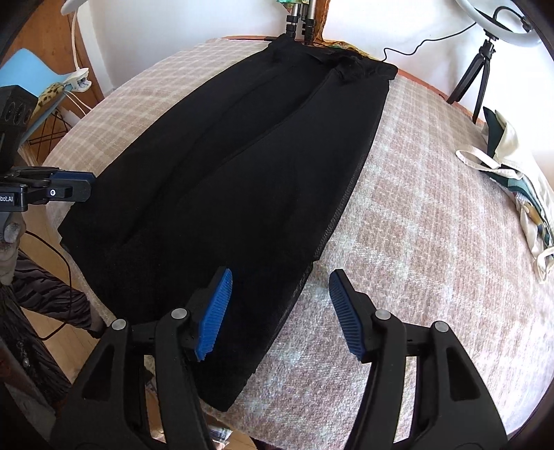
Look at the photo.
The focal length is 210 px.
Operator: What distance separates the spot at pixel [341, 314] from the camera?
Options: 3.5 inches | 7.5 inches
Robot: 3.5 inches
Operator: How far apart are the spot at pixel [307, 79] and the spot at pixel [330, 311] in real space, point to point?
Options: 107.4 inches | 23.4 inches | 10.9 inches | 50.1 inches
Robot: 10.9 inches
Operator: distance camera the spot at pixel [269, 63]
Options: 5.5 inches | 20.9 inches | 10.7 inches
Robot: 10.7 inches
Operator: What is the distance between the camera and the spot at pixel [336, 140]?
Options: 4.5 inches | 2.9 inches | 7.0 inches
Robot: 7.0 inches
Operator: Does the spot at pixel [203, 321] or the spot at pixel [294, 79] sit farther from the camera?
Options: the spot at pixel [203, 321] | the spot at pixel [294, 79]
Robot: the spot at pixel [294, 79]
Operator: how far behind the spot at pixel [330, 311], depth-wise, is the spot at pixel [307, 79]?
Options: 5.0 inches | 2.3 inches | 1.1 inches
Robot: 5.0 inches
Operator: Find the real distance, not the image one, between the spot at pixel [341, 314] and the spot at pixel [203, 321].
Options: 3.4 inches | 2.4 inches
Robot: 2.4 inches
